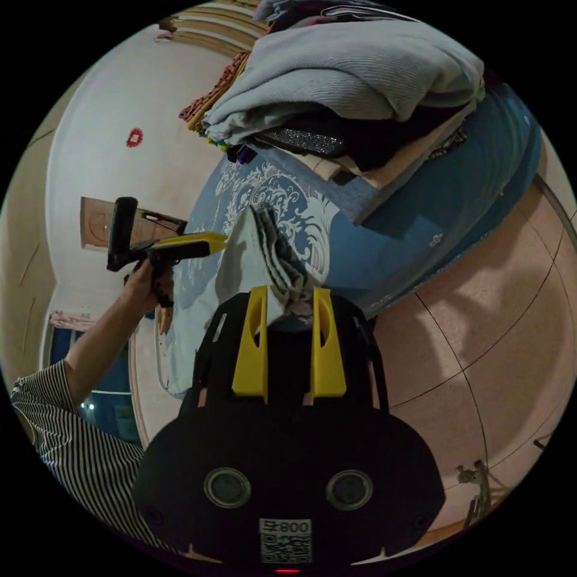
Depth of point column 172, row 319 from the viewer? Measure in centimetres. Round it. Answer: 111 cm
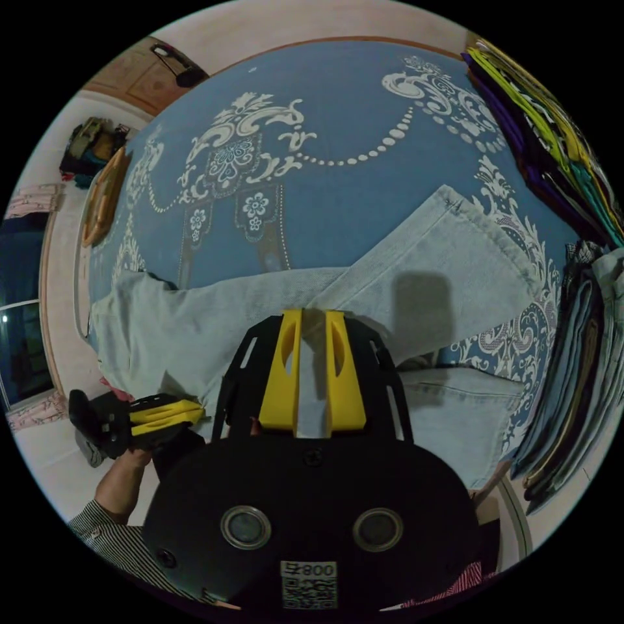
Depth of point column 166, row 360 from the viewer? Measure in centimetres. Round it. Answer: 29 cm
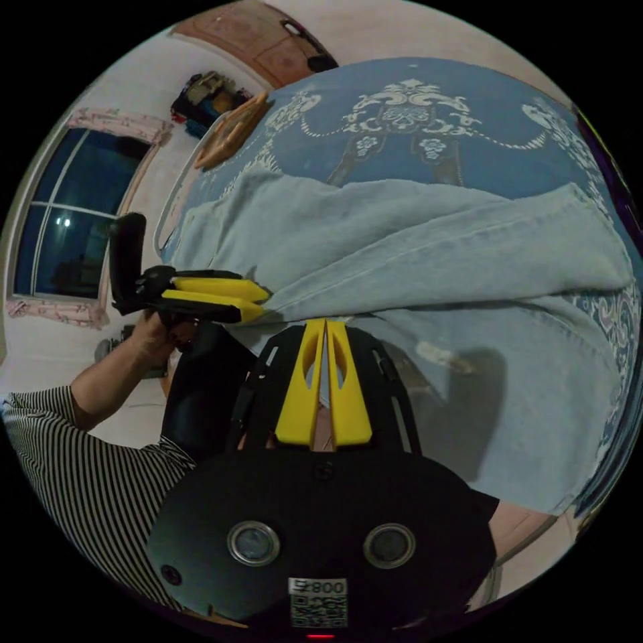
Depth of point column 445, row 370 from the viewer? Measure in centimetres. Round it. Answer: 18 cm
